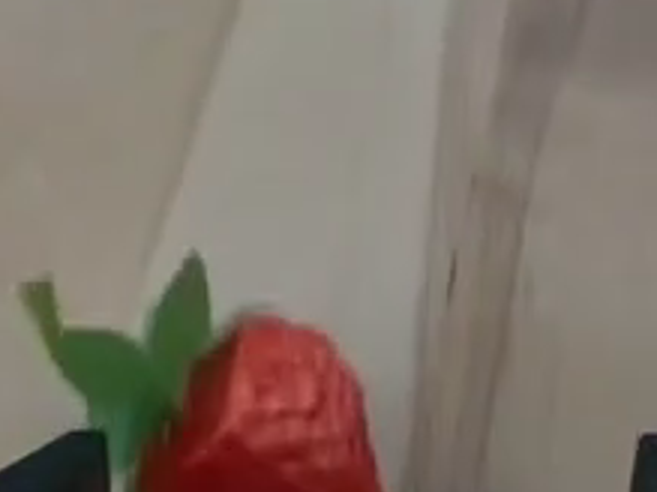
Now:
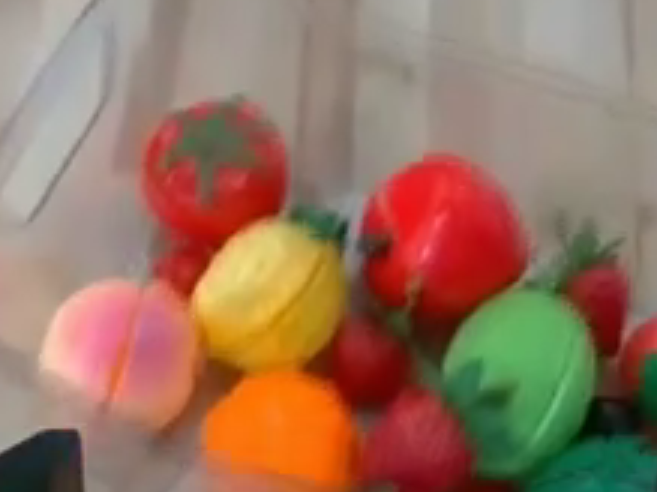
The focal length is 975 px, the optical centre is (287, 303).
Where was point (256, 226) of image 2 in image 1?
out of view
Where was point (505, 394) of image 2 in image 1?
out of view
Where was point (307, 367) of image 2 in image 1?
out of view
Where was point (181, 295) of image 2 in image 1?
out of view
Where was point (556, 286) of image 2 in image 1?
out of view
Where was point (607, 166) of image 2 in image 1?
out of view
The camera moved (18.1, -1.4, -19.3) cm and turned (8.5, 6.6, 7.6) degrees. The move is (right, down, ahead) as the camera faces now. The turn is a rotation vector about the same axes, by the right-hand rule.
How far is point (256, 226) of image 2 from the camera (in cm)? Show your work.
In image 1: out of view, so can't triangulate
Estimated depth ≈ 34.0 cm
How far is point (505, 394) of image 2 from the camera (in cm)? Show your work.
In image 1: out of view, so can't triangulate
Estimated depth ≈ 30.9 cm
